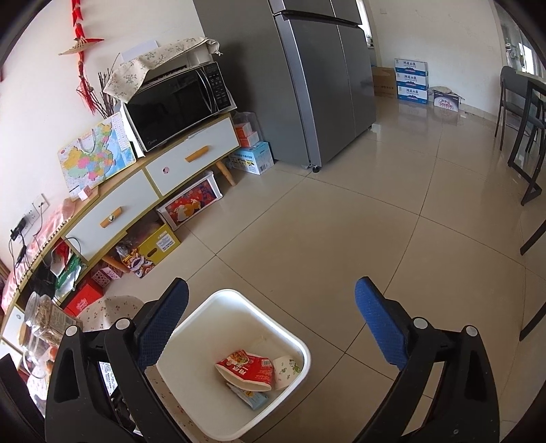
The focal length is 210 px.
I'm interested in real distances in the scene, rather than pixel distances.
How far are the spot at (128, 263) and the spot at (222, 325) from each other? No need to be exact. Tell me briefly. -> Around 64 centimetres, point to point.
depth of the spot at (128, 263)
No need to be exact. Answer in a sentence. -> I'd say 76 centimetres.
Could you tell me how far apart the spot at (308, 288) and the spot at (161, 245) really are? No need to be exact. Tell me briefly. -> Close to 66 centimetres.
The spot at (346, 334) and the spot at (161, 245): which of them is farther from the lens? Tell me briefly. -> Probably the spot at (161, 245).
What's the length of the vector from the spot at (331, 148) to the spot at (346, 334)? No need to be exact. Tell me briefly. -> Around 88 centimetres, point to point.
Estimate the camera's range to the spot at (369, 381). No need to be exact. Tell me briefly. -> About 37 centimetres.
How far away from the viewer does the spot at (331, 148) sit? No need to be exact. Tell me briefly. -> 103 centimetres.
